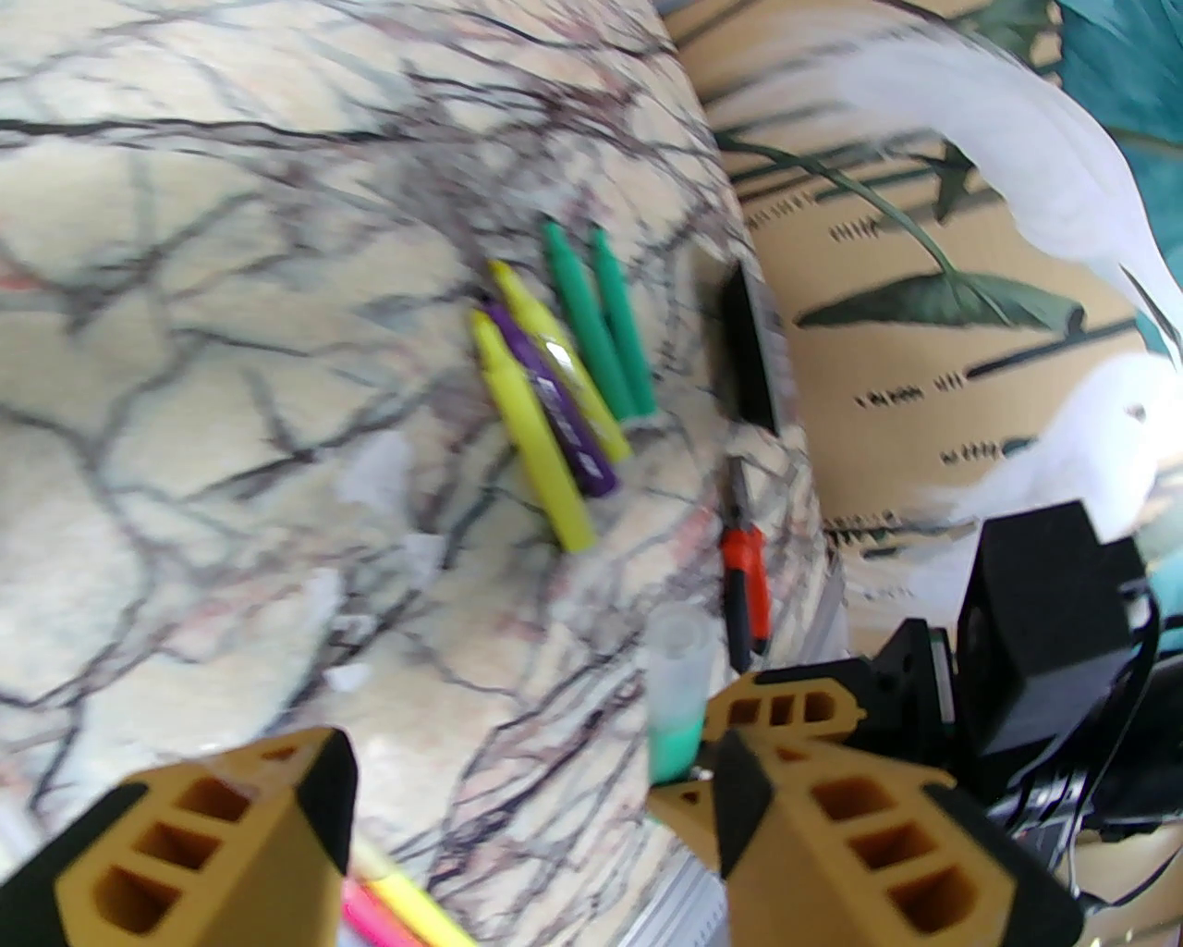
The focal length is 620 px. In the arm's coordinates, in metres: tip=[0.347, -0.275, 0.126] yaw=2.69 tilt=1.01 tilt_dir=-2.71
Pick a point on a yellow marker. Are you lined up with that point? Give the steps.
Yellow marker: at (528, 311)
Where the gripper would land, going straight down: (239, 664)
Gap right in the picture ≈ 0.117 m
Gap up in the picture ≈ 0.153 m
Picture right, in the arm's axes = (cos(yaw), sin(yaw)) = (cos(2.69), sin(2.69)) = (-0.900, 0.436)
Picture up, in the arm's axes = (-sin(yaw), cos(yaw)) = (-0.436, -0.900)
Move = gap right × picture right + gap up × picture up = 0.117 × (-0.900, 0.436) + 0.153 × (-0.436, -0.900) = (-0.172, -0.087) m
Target = tip + move = (0.347, -0.275) + (-0.172, -0.087) = (0.175, -0.362) m
Distance to move = √((-0.172)² + (-0.087)²) = 0.193 m
Lined up (within 0.02 m)? 0.193 ≥ 0.02, so no
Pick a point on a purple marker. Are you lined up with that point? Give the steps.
Purple marker: at (593, 474)
Where the gripper would land, going straight down: (239, 664)
Gap right in the picture ≈ 0.166 m
Gap up in the picture ≈ 0.085 m
Picture right, in the arm's axes = (cos(yaw), sin(yaw)) = (cos(2.69), sin(2.69)) = (-0.900, 0.436)
Picture up, in the arm's axes = (-sin(yaw), cos(yaw)) = (-0.436, -0.900)
Move = gap right × picture right + gap up × picture up = 0.166 × (-0.900, 0.436) + 0.085 × (-0.436, -0.900) = (-0.186, -0.004) m
Target = tip + move = (0.347, -0.275) + (-0.186, -0.004) = (0.161, -0.279) m
Distance to move = √((-0.186)² + (-0.004)²) = 0.186 m
Lined up (within 0.02 m)? 0.186 ≥ 0.02, so no
